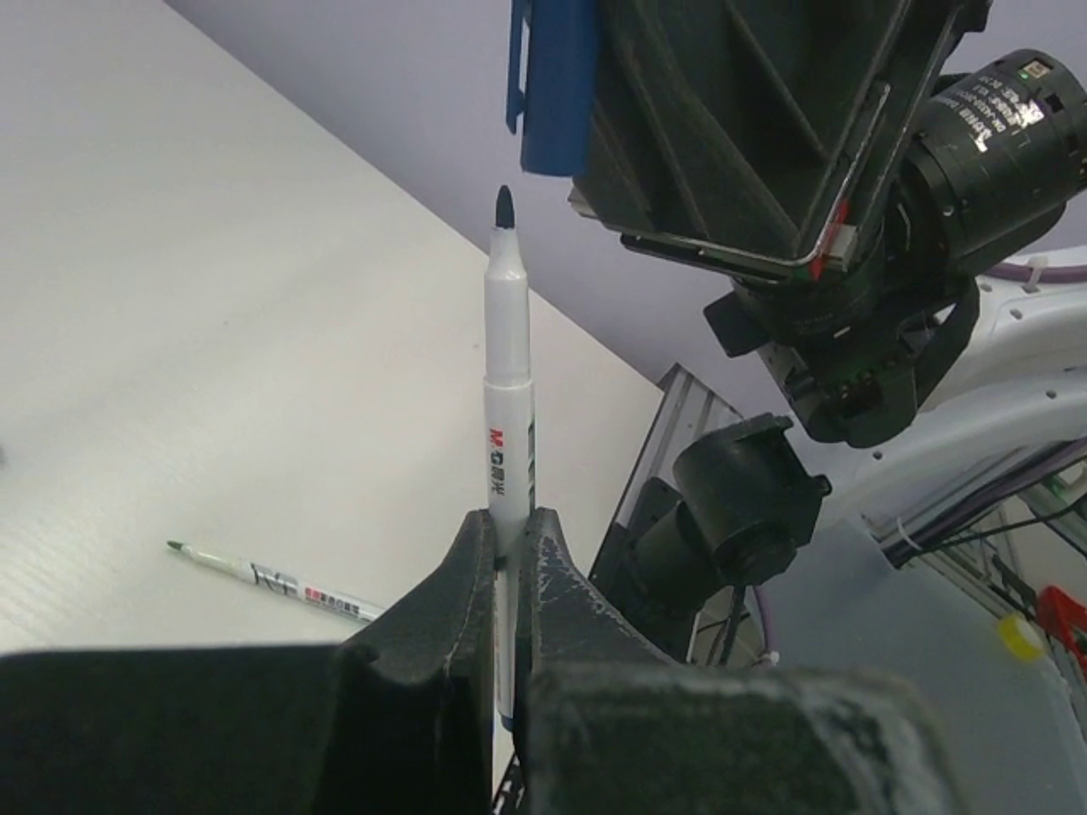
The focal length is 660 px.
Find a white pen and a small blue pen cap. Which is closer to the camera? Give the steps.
White pen: at (506, 382), depth: about 12.8 cm
Small blue pen cap: at (564, 26), depth: about 9.8 cm
Comparison: 9.8 < 12.8
Closer to the camera: small blue pen cap
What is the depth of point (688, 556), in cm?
43.1
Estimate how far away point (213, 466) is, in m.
0.365
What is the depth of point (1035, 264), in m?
0.320
